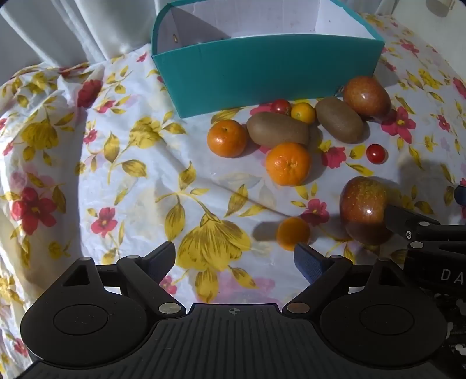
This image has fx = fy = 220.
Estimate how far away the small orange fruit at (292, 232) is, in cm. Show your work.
Actual size ≈ 3.3 cm
Endpoints: (277, 241), (308, 224)
Size in pixels = √((308 − 277)² + (241 − 224)²) = 35 px
Depth = focal length × actual size / size in pixels = 220 × 3.3 / 35 = 20.7 cm
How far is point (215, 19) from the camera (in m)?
0.308
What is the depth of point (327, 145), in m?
0.246
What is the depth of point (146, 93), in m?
0.313
